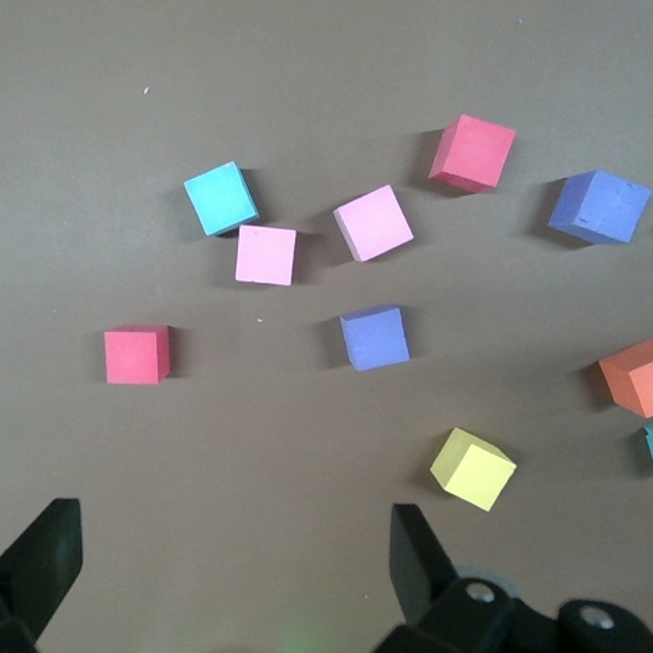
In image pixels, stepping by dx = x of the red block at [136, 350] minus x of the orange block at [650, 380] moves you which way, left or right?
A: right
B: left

B

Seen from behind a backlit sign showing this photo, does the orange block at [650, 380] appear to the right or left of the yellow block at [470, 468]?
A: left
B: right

A

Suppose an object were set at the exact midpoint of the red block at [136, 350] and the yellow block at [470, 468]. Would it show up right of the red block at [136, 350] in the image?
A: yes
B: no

A

